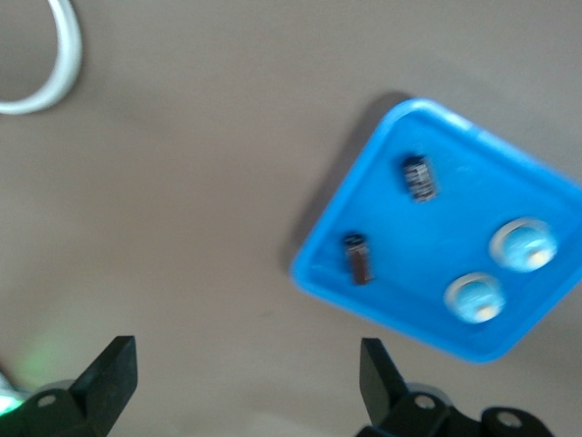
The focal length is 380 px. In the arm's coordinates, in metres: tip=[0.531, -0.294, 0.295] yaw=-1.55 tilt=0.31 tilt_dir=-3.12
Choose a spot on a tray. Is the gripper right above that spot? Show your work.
Tray: pixel (338, 233)
Spot straight below the gripper: (262, 165)
Error right in the picture ≈ 0.093 m
Error up in the picture ≈ -0.089 m
Picture right, in the arm's axes = (cos(yaw), sin(yaw)) = (cos(-1.55), sin(-1.55)) = (0.021, -1.000)
Picture up, in the arm's axes = (-sin(yaw), cos(yaw)) = (1.000, 0.021)
Move = error right × picture right + error up × picture up = 0.093 × (0.021, -1.000) + (-0.089) × (1.000, 0.021) = (-0.087, -0.095) m
Goal = tip + move = (0.531, -0.294) + (-0.087, -0.095) = (0.444, -0.389) m
Length of the move = √((-0.087)² + (-0.095)²) = 0.129 m
Lined up (within 0.02 m)? 0.129 ≥ 0.02, so no
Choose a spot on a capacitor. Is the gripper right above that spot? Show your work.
Capacitor: pixel (356, 257)
Spot straight below the gripper: (262, 165)
Error right in the picture ≈ 0.112 m
Error up in the picture ≈ -0.108 m
Picture right, in the arm's axes = (cos(yaw), sin(yaw)) = (cos(-1.55), sin(-1.55)) = (0.021, -1.000)
Picture up, in the arm's axes = (-sin(yaw), cos(yaw)) = (1.000, 0.021)
Move = error right × picture right + error up × picture up = 0.112 × (0.021, -1.000) + (-0.108) × (1.000, 0.021) = (-0.106, -0.114) m
Goal = tip + move = (0.531, -0.294) + (-0.106, -0.114) = (0.425, -0.408) m
Length of the move = √((-0.106)² + (-0.114)²) = 0.156 m
Lined up (within 0.02 m)? 0.156 ≥ 0.02, so no
